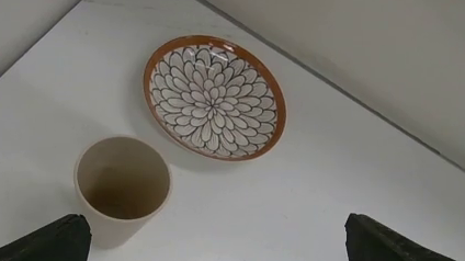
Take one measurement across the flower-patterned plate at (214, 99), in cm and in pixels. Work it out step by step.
Real span ≈ 20.9 cm
Edge pixels: (161, 45), (268, 151)
Span in the image = √((268 - 161)² + (151 - 45)²) = 151 px
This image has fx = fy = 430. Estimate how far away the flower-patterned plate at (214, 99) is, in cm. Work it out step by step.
Depth = focal length · real span / span in the image = 430 · 20.9 / 151 = 59.5 cm
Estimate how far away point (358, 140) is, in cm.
69.5
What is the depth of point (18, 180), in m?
0.476
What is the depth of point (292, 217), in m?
0.586
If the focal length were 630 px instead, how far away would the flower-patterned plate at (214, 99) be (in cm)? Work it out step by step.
Depth = focal length · real span / span in the image = 630 · 20.9 / 151 = 87.2 cm
